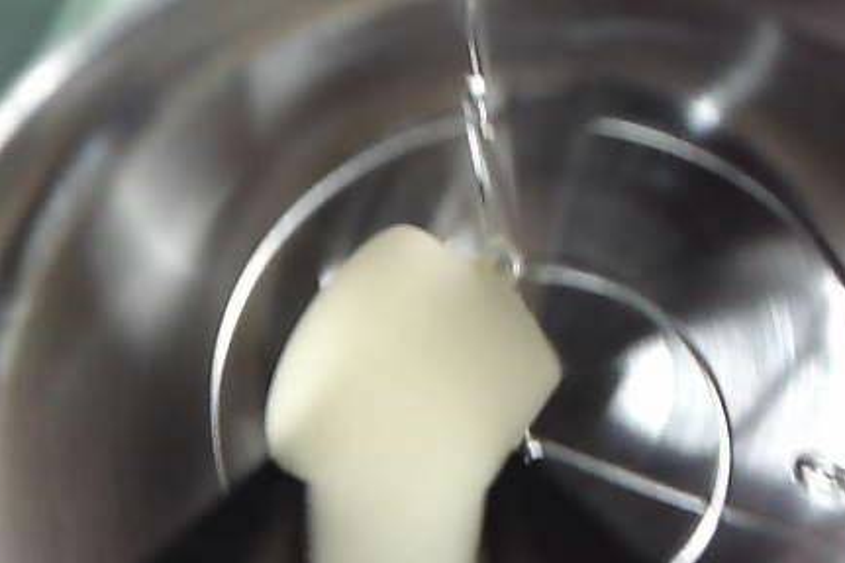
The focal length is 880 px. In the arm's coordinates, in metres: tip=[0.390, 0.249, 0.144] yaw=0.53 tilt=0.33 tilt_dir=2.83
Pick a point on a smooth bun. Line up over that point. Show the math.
Smooth bun: pixel (404, 434)
Spot straight below the gripper: (397, 458)
Offset right in the picture: about 0.005 m
Offset up in the picture: about 0.011 m
Picture right, in the arm's axes = (cos(yaw), sin(yaw)) = (cos(0.53), sin(0.53)) = (0.863, 0.506)
Picture up, in the arm's axes = (-sin(yaw), cos(yaw)) = (-0.506, 0.863)
Move = offset right * picture right + offset up * picture up = 0.005 * (0.863, 0.506) + 0.011 * (-0.506, 0.863) = (-0.001, 0.012) m
New position = tip + move = (0.390, 0.249) + (-0.001, 0.012) = (0.389, 0.261) m
Distance to move = sqrt((-0.001)^2 + 0.012^2) = 0.012 m
Already lined up (within 0.02 m)? 0.012 < 0.02, so yes
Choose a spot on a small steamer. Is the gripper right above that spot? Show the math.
Small steamer: pixel (4, 426)
Spot straight below the gripper: (397, 458)
Offset right in the picture: about -0.052 m
Offset up in the picture: about 0.005 m
Picture right, in the arm's axes = (cos(yaw), sin(yaw)) = (cos(0.53), sin(0.53)) = (0.863, 0.506)
Picture up, in the arm's axes = (-sin(yaw), cos(yaw)) = (-0.506, 0.863)
Move = offset right * picture right + offset up * picture up = -0.052 * (0.863, 0.506) + 0.005 * (-0.506, 0.863) = (-0.047, -0.022) m
New position = tip + move = (0.390, 0.249) + (-0.047, -0.022) = (0.343, 0.227) m
Distance to move = sqrt((-0.047)^2 + (-0.022)^2) = 0.052 m
Lined up (within 0.02 m)? 0.052 >= 0.02, so no
